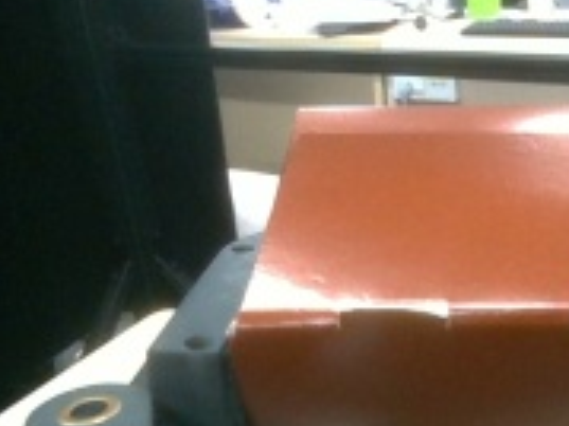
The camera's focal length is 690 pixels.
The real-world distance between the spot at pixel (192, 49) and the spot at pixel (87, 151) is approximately 36.8 centimeters.
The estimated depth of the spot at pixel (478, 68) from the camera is 113.0 centimeters.
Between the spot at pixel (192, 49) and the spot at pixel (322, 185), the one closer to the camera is the spot at pixel (322, 185).
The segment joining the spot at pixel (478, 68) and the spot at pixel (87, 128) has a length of 87.0 centimeters.
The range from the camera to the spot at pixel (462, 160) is 9.0 centimeters.
